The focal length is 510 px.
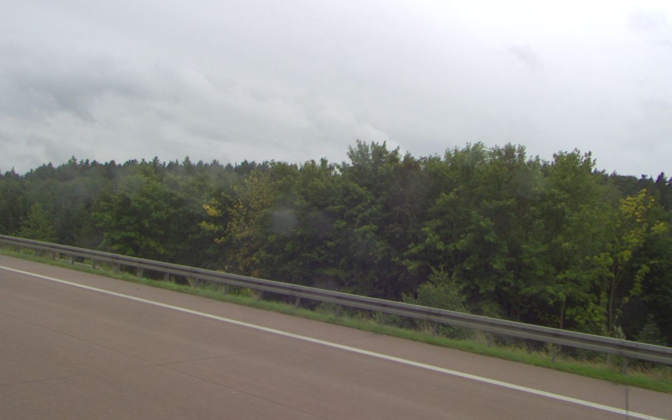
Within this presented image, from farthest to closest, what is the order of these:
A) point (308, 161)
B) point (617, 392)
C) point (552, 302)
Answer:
point (308, 161) → point (552, 302) → point (617, 392)

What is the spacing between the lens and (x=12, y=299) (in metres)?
9.48

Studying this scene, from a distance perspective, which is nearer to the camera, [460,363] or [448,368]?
[448,368]

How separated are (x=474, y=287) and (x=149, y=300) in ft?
96.2

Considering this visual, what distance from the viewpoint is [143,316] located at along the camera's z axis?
31.0 ft

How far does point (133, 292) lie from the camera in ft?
44.2

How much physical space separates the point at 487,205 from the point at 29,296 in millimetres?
31306

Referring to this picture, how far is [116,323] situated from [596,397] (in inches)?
308

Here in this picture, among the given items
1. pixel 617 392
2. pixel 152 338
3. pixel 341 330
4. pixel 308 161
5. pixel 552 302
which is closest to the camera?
pixel 152 338

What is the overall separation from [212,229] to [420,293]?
3069cm

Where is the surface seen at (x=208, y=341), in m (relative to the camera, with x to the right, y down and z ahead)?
(-2.03, 2.02, 7.85)

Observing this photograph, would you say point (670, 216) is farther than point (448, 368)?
Yes

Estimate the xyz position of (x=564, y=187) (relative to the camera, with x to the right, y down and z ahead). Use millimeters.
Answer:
(16843, -1544, 38132)

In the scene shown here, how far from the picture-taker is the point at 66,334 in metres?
6.93

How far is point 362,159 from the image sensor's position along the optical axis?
4548cm

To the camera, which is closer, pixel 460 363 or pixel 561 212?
pixel 460 363

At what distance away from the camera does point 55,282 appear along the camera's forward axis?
43.7 ft

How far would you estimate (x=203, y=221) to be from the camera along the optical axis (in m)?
54.2

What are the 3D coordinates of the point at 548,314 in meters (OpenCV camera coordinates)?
(16.13, 7.65, 38.36)

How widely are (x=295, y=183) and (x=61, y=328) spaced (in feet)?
144

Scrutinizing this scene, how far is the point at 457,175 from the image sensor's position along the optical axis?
41.1m

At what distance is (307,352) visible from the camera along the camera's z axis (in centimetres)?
805

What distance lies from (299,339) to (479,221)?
28939 mm
